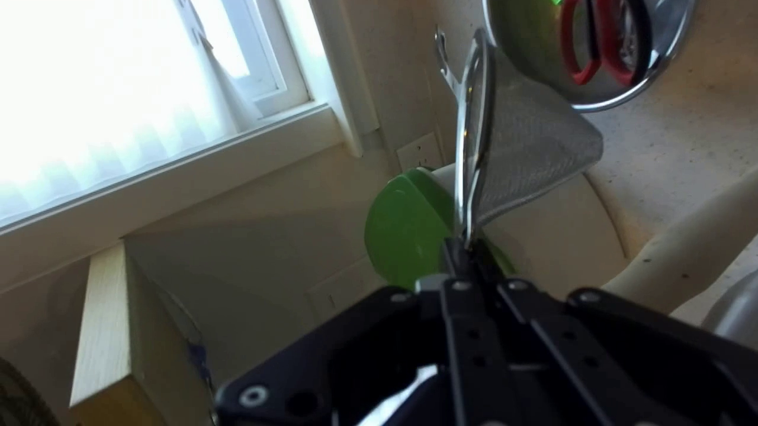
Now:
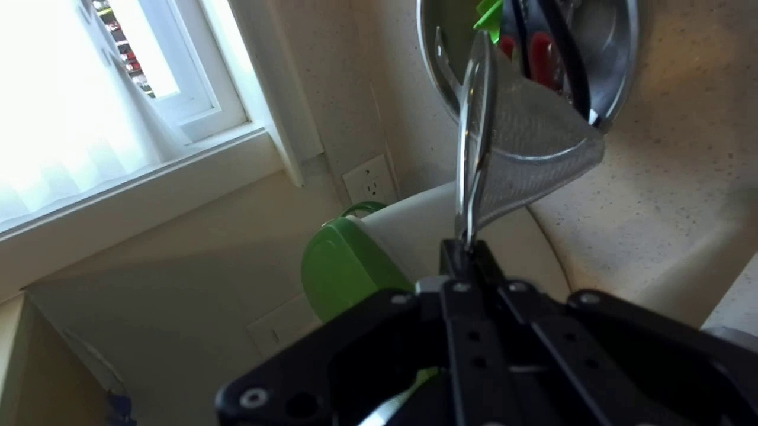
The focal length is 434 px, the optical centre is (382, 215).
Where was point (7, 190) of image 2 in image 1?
[108, 153]
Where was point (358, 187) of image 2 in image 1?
[410, 162]
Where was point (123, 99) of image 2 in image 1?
[207, 75]
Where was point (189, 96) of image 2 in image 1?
[257, 77]
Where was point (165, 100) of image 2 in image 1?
[238, 79]
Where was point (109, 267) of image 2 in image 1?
[191, 225]
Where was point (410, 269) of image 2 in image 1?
hidden
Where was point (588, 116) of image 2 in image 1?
[650, 54]
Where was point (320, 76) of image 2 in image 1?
[379, 55]
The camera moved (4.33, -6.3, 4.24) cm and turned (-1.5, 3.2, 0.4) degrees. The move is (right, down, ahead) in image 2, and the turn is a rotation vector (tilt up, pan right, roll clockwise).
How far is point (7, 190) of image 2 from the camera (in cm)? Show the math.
Match in image 1: (108, 153)
Lens distortion: small
Corrected for the turn = (108, 153) rotated by (1.5, -3.2, -0.4) degrees = (71, 141)
Shift in x = 71 - 7 = 64 px
Pixels from centre = 71 - 382 = -311 px
Depth = (focal length * move right - pixels from centre * move ahead) / shift = (434 * 4.33 - (-311) * 4.24) / 64 = (1879.22 - (-1318.64)) / 64 = 3197.86 / 64 = 50.0 cm
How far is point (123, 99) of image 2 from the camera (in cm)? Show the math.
Match in image 1: (207, 75)
Lens distortion: small
Corrected for the turn = (207, 75) rotated by (1.5, -3.2, -0.4) degrees = (175, 60)
Shift in x = 175 - 123 = 52 px
Pixels from centre = 175 - 382 = -207 px
Depth = (focal length * move right - pixels from centre * move ahead) / shift = (434 * 4.33 - (-207) * 4.24) / 52 = (1879.22 - (-877.68)) / 52 = 2756.9 / 52 = 53.0 cm
